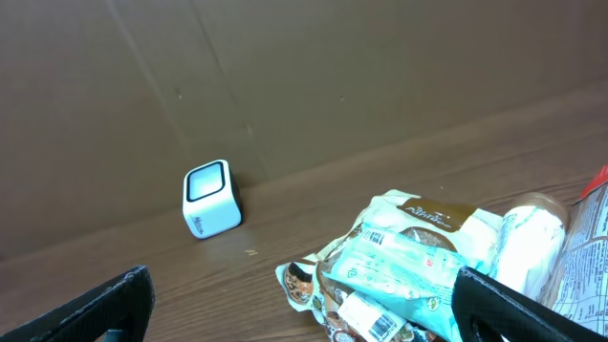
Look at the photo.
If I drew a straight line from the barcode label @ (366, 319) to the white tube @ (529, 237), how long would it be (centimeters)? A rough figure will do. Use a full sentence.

In the real scene, the barcode label @ (366, 319) and the white tube @ (529, 237) are separated by 15 centimeters, point to point.

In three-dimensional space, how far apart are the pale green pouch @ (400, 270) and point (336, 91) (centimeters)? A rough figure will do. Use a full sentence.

Measured point to point, the pale green pouch @ (400, 270) and point (336, 91) are 38 centimeters apart.

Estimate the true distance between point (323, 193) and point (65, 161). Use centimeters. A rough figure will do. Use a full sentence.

Measured point to point, point (323, 193) and point (65, 161) are 58 centimeters apart.

